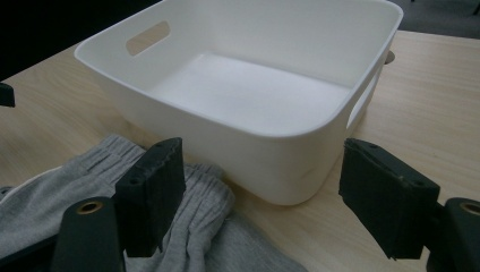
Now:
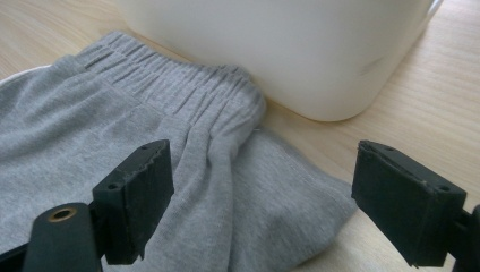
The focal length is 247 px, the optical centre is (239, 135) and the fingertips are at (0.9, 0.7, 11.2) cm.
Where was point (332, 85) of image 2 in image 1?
[282, 184]
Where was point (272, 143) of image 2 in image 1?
[240, 230]
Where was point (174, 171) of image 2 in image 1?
[161, 264]
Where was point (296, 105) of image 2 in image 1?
[259, 193]
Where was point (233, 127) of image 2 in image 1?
[207, 224]
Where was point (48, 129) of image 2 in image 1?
[54, 227]
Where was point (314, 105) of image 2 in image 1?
[273, 195]
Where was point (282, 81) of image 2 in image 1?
[246, 177]
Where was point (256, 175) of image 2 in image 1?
[226, 262]
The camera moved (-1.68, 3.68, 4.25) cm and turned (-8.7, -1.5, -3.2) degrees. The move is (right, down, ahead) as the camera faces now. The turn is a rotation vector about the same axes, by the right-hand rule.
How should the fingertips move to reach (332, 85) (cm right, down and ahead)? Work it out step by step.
In image 1: (282, 184)
Lens distortion: small
Without the rotation = (282, 184) rotated by (8.7, 1.5, 3.2) degrees = (286, 148)
Shift in y = 148 - 85 = 63 px
Pixels from centre = 148 - 135 = 13 px
Depth = (focal length · move down - pixels from centre · move ahead) / shift = (247 · 3.68 - 13 · 4.25) / 63 = (908.96 - 55.25) / 63 = 853.71 / 63 = 13.6 cm
Right of the camera = (x - centre x) · depth / focal length = (332 - 239) · 13.6 / 247 = 5.1 cm
Down from the camera = (y - centre y) · depth / focal length = (85 - 135) · 13.6 / 247 = -2.8 cm
Offset = (right, down, depth) - fingertips = (5.1, -2.8, 13.6) - (0.9, 0.7, 11.2) = (4.2, -3.5, 2.4) cm
Between the fingers? no
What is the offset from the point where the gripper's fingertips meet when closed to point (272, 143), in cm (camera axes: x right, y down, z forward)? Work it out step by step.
In image 1: (240, 230)
Lens distortion: small
Without the rotation = (240, 230) rotated by (8.7, 1.5, 3.2) degrees = (242, 189)
Shift in y = 189 - 143 = 46 px
Pixels from centre = 189 - 135 = 54 px
Depth = (focal length · move down - pixels from centre · move ahead) / shift = (247 · 3.68 - 54 · 4.25) / 46 = (908.96 - 229.5) / 46 = 679.46 / 46 = 14.8 cm
Right of the camera = (x - centre x) · depth / focal length = (272 - 239) · 14.8 / 247 = 2.0 cm
Down from the camera = (y - centre y) · depth / focal length = (143 - 135) · 14.8 / 247 = 0.5 cm
Offset = (right, down, depth) - fingertips = (2.0, 0.5, 14.8) - (0.9, 0.7, 11.2) = (1.1, -0.2, 3.6) cm
Between the fingers? no
